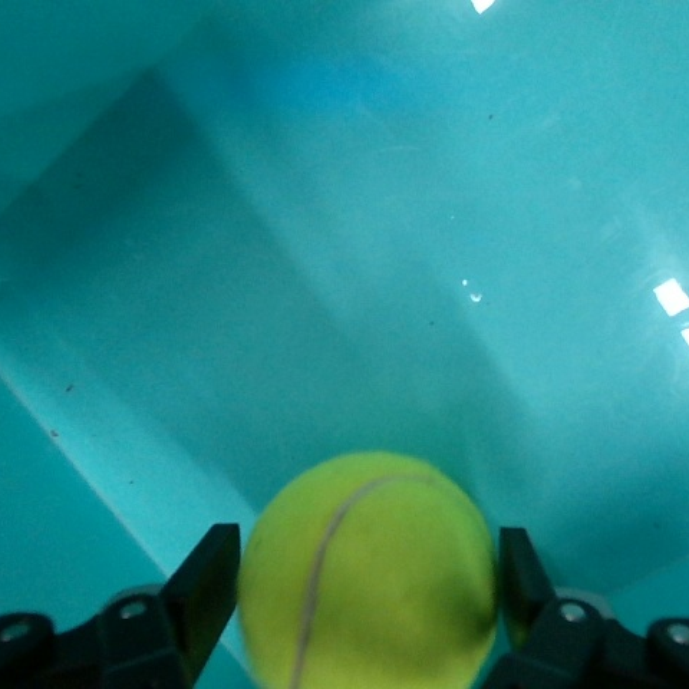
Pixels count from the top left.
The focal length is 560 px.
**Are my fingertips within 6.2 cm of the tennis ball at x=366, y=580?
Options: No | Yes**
Yes

